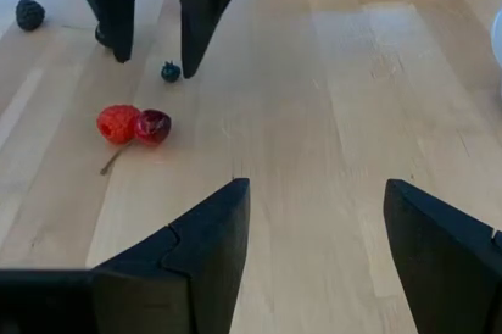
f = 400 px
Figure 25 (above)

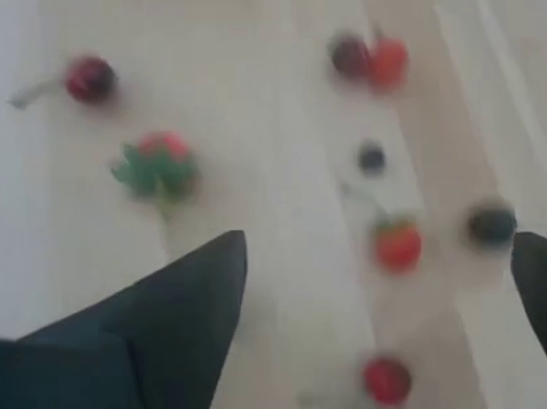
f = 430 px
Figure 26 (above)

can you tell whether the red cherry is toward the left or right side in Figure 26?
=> Right.
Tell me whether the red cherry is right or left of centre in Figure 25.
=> Left.
